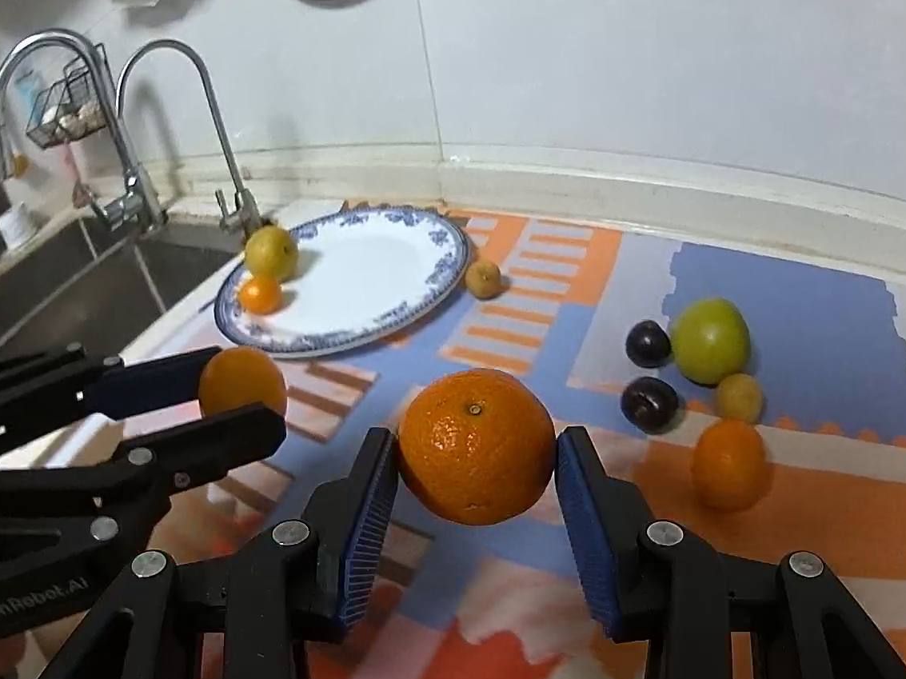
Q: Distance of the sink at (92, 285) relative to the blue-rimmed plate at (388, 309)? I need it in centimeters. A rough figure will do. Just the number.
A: 50
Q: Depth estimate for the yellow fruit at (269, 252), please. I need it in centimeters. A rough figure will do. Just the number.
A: 39
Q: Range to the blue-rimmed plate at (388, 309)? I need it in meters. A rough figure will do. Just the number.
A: 0.35
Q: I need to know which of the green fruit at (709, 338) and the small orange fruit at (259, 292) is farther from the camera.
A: small orange fruit
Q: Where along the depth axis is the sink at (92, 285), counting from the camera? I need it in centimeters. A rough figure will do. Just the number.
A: 53
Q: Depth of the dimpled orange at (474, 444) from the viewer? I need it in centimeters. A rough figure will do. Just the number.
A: 11
